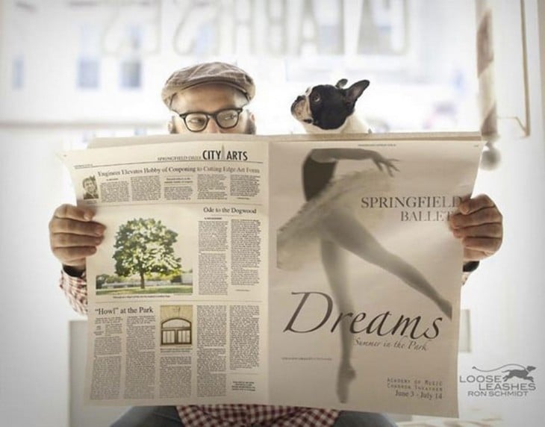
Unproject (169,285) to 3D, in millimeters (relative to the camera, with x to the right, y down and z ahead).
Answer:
(-143, 100, 789)

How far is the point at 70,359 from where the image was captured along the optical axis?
115cm

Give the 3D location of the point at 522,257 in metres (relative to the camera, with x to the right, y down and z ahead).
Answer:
(0.51, 0.09, 1.15)

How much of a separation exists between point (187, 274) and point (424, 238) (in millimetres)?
327

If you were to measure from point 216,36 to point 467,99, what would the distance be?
0.52m

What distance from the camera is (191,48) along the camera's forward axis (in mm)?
1154

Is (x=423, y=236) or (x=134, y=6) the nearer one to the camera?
(x=423, y=236)

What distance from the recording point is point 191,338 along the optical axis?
798 mm

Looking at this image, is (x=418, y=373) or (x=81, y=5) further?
(x=81, y=5)

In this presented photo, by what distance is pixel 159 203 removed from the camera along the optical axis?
779mm

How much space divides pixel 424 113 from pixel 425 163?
42 centimetres

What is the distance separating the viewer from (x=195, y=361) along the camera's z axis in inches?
31.6

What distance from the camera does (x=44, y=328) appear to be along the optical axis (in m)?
1.15

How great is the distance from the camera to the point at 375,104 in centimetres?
114

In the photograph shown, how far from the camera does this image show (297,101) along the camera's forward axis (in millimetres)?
945

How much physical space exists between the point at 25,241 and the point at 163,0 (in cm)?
57

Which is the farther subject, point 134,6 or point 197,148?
point 134,6

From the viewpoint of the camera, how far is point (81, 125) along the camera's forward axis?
1.15 metres

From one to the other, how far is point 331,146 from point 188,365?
364 millimetres

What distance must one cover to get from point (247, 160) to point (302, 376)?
1.02 ft

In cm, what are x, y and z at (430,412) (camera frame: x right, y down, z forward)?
(22, 27, 78)
